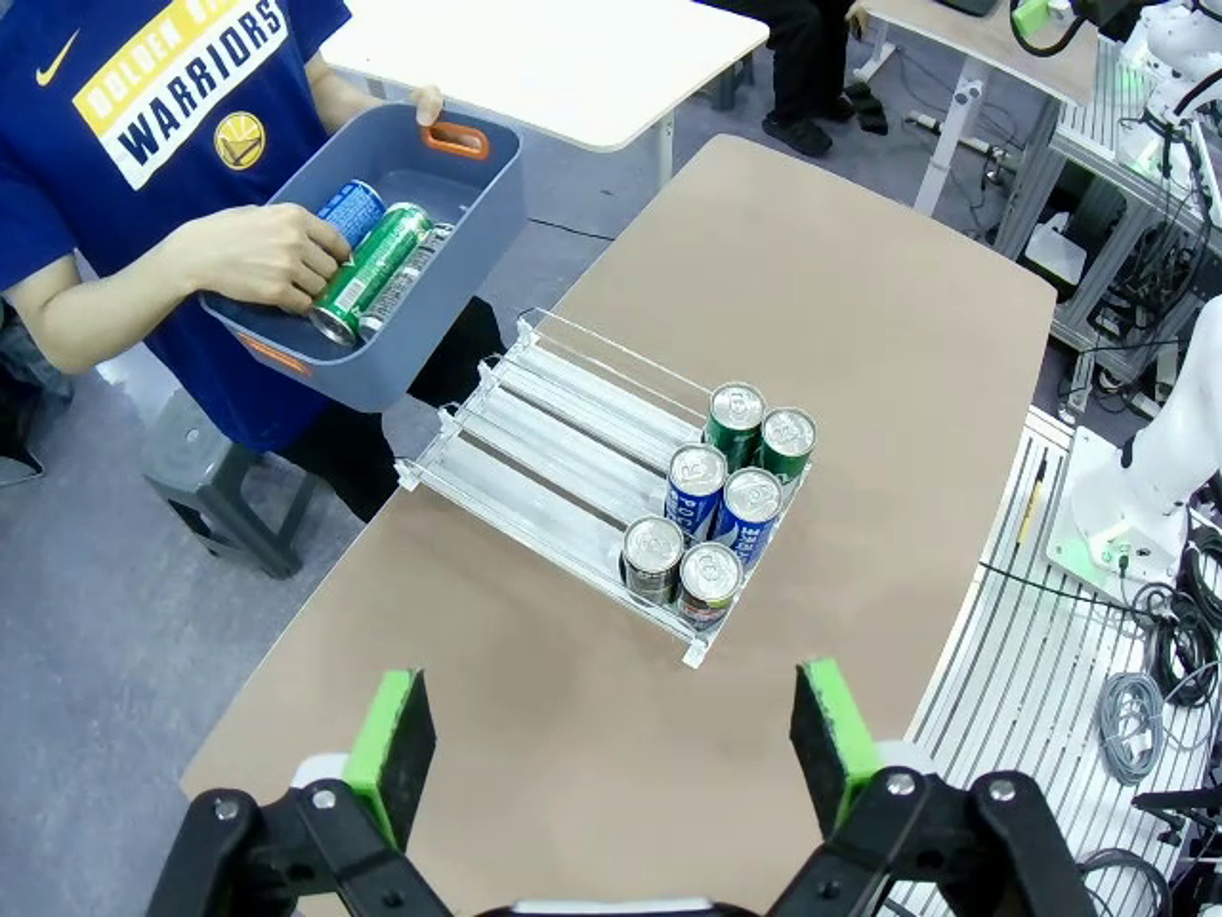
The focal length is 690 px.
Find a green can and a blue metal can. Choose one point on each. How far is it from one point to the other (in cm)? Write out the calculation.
Green can: pixel (405, 228), depth ≈ 56.0 cm
Blue metal can: pixel (697, 467), depth ≈ 59.0 cm
Offset across the image ≈ 32.9 cm
Depth offset = 59.0 - 56.0 = 3.0 cm
Total distance = √(offset across the image² + depth offset²) = √(32.9² + 3.0²) = 33.0 cm
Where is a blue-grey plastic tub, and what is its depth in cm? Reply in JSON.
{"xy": [461, 167], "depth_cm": 64.6}
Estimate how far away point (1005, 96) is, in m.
2.629
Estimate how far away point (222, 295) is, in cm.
51.7
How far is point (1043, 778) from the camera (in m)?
0.682
